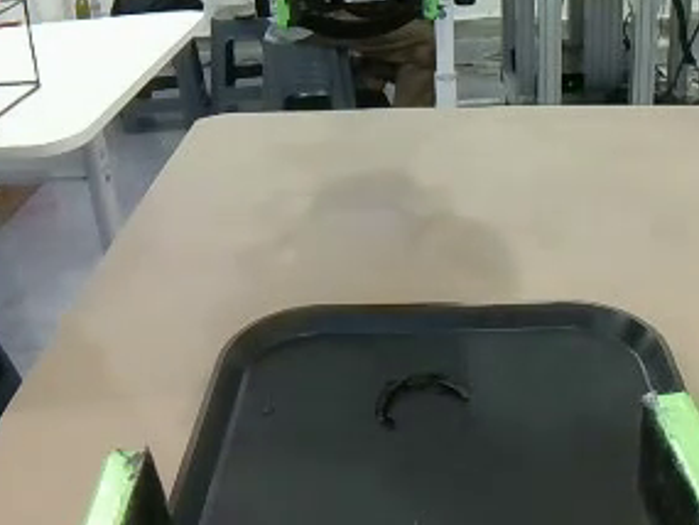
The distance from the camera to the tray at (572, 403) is 482 mm.
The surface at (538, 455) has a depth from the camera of 449 mm.
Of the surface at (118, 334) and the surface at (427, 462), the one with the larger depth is the surface at (118, 334).
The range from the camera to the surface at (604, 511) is 409 mm.
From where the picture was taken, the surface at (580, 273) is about 607 mm away.
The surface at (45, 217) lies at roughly 2813 mm from the camera.
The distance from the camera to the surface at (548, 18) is 2447 mm.
